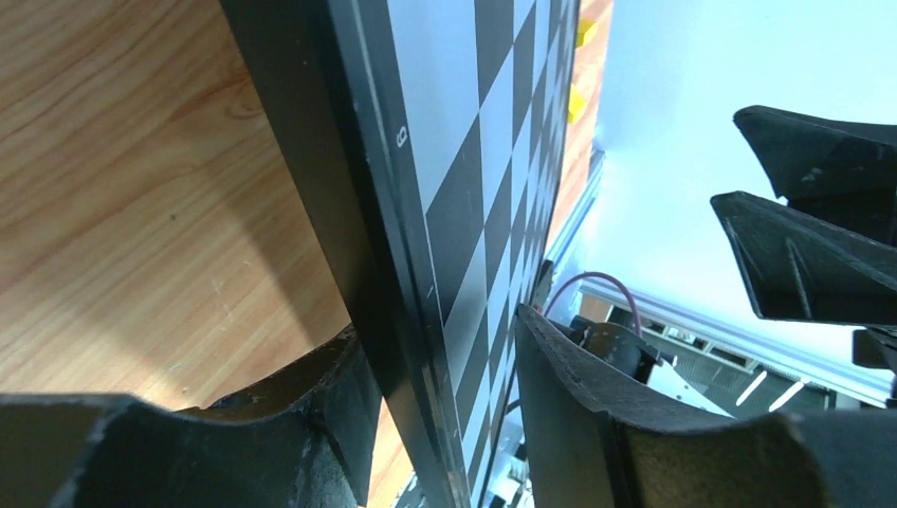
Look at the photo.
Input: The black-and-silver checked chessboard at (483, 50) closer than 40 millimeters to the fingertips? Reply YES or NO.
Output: NO
